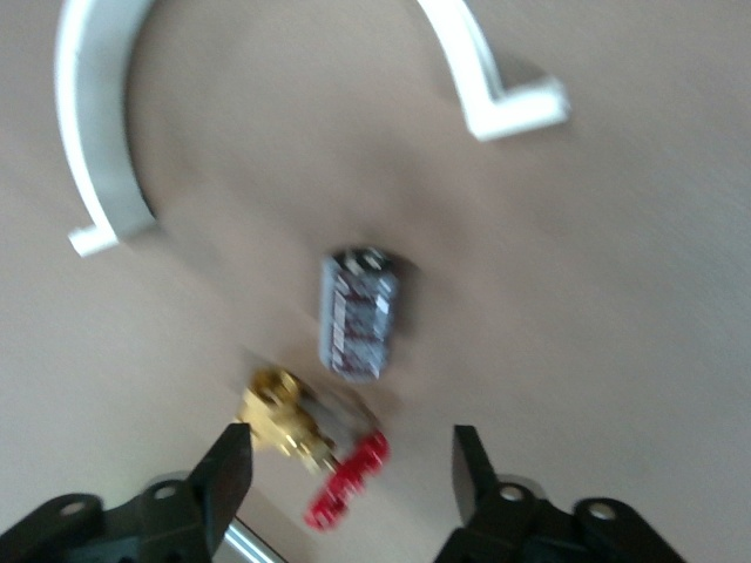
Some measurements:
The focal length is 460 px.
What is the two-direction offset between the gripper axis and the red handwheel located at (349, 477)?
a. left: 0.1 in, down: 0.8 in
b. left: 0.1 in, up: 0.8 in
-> a.
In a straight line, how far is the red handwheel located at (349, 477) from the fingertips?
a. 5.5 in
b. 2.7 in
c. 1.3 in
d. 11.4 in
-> c.
